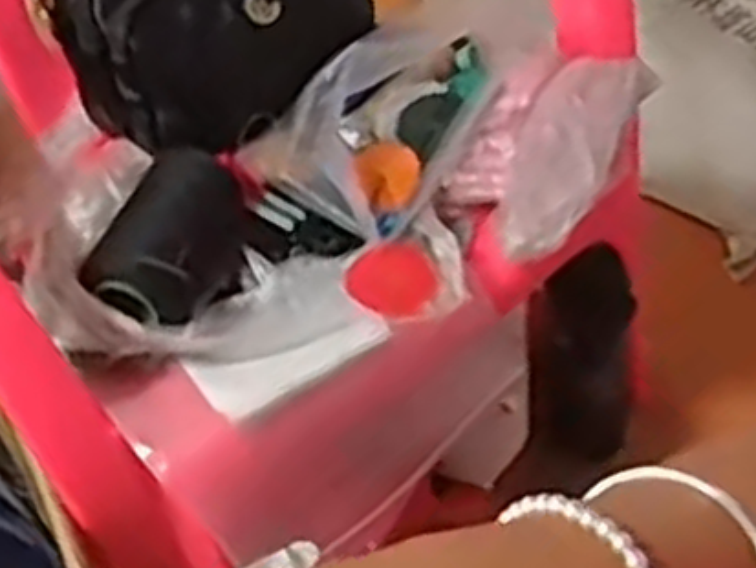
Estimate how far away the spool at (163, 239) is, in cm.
75.0
